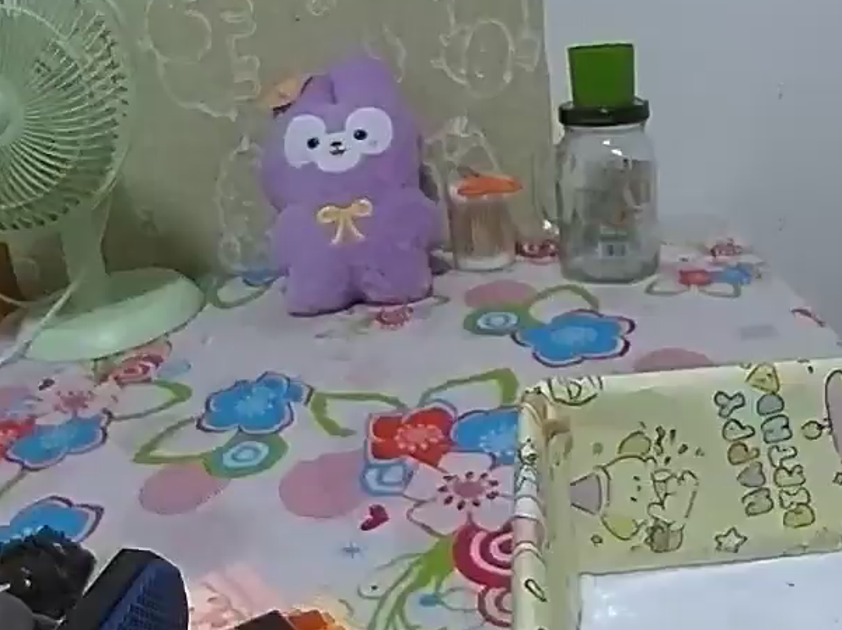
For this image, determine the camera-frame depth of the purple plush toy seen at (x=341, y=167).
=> 26.5 in
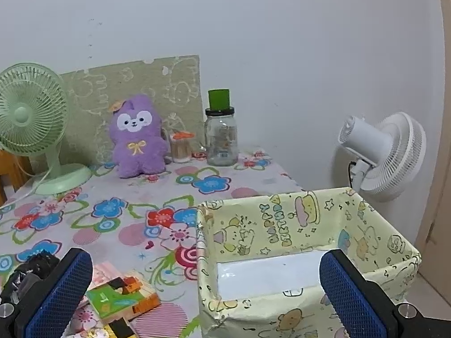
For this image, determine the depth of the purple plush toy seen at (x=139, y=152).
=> 25.8 in
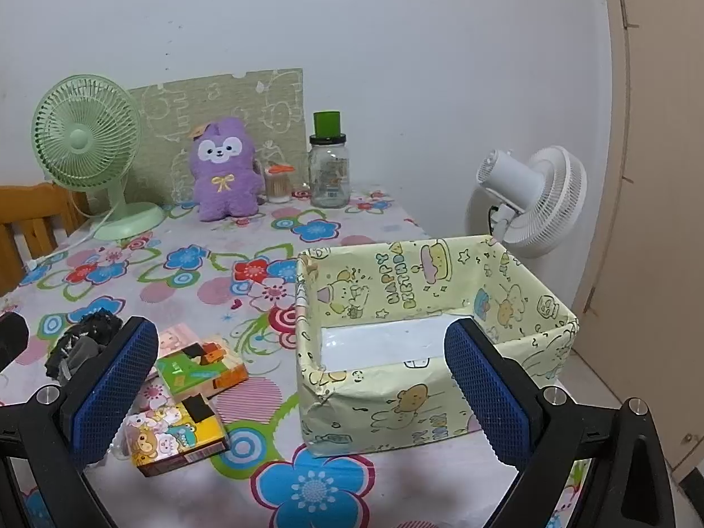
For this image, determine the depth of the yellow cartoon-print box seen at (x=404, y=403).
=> 6.8 in
